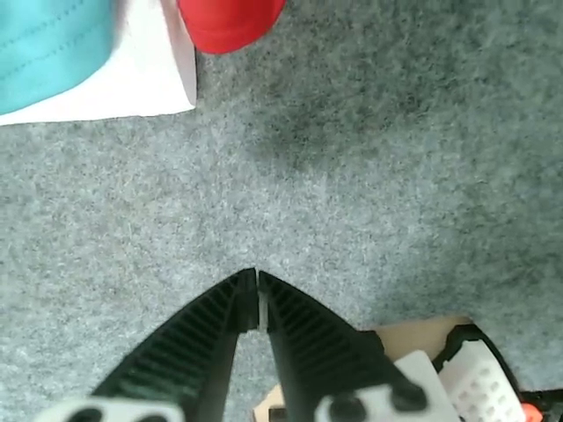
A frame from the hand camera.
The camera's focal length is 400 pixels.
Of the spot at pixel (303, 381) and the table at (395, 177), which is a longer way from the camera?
the table at (395, 177)

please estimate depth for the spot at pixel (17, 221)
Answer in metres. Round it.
0.17 m

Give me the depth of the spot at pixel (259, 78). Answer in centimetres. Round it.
15 cm

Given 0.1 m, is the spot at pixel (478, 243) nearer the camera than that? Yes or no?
no

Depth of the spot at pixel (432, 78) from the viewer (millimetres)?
151 mm

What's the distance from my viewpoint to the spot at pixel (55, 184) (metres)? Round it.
0.16 m

